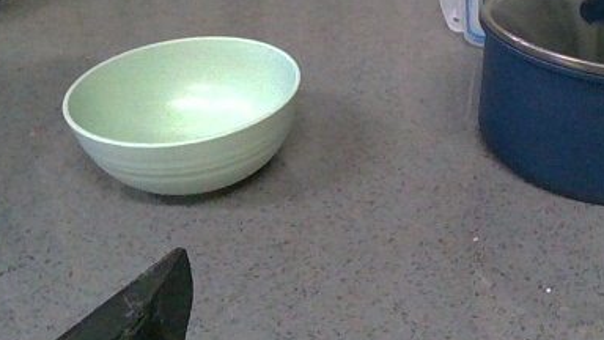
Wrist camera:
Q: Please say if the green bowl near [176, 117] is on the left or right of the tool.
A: It's left for the green bowl near [176, 117].
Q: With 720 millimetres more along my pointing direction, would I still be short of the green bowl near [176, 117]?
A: No.
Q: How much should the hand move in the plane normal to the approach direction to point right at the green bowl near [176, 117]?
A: Move 152 millimetres to the left and 139 millimetres down.
